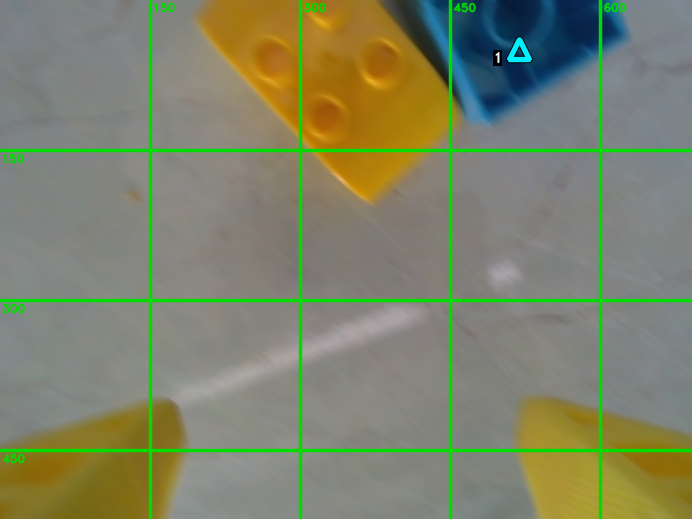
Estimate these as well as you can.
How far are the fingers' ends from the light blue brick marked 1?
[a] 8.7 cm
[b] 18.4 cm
[a] 8.7 cm

